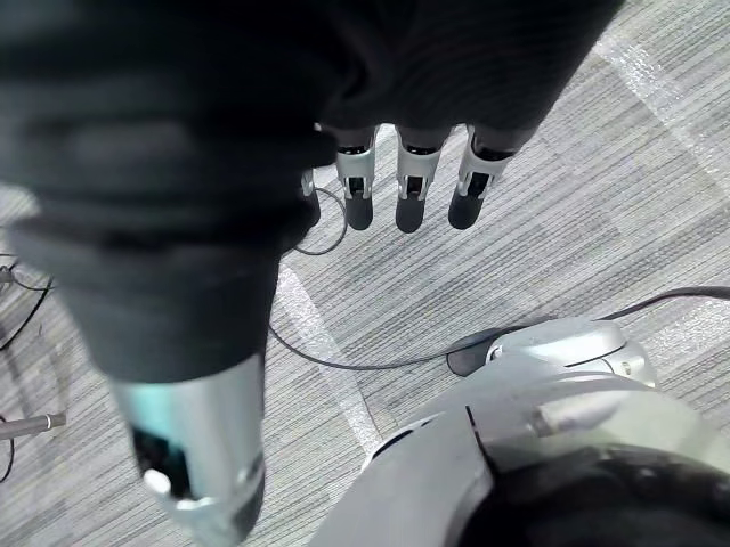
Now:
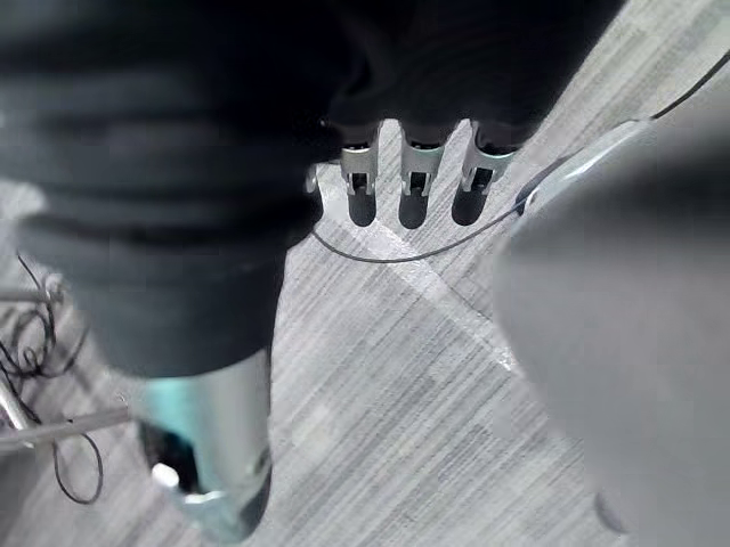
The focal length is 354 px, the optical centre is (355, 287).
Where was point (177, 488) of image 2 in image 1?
on the gripper
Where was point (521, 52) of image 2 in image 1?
on the gripper
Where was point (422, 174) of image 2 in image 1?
on the gripper
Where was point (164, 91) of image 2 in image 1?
on the gripper
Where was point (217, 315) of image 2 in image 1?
on the gripper
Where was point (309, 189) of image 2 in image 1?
on the gripper
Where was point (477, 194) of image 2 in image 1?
on the gripper
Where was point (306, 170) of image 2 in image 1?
on the gripper
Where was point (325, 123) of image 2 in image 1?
on the gripper
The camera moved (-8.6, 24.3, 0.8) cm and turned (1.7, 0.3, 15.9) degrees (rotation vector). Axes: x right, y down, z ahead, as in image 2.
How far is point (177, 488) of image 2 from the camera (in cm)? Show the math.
Same point in image 1: it moves with the camera, so can't triangulate
Estimated depth ≈ 8.7 cm
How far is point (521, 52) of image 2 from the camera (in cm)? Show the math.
Same point in image 1: it moves with the camera, so can't triangulate
Estimated depth ≈ 7.2 cm
